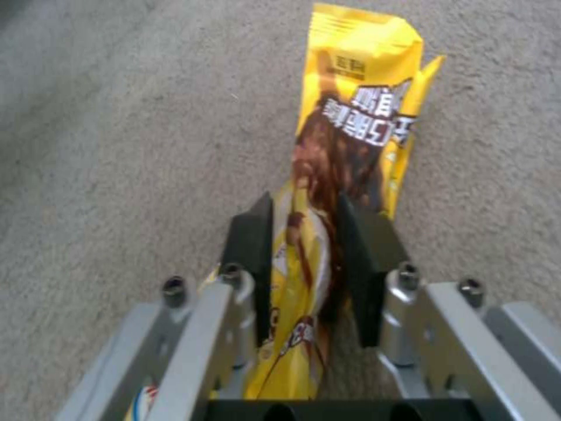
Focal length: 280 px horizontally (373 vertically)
Point (x=442, y=259) is how far from the camera?
Options: 0.06 metres | 0.09 metres | 0.04 metres | 0.13 metres
0.13 metres
ok so point (x=88, y=75) and point (x=45, y=173), which one is further away from the camera in this shot
Options: point (x=88, y=75) | point (x=45, y=173)
point (x=88, y=75)
Given 0.11 metres, is point (x=227, y=96) nearer the camera than that?
Options: No | Yes
No
depth of point (x=181, y=127)
Options: 0.28 metres | 0.19 metres | 0.12 metres | 0.43 metres
0.19 metres
How far into the scene is point (x=105, y=176), counting from the camera?
Options: 0.32 metres | 0.10 metres | 0.18 metres | 0.56 metres
0.18 metres
what depth is point (x=66, y=139) at
Options: 0.21 metres | 0.34 metres
0.21 metres
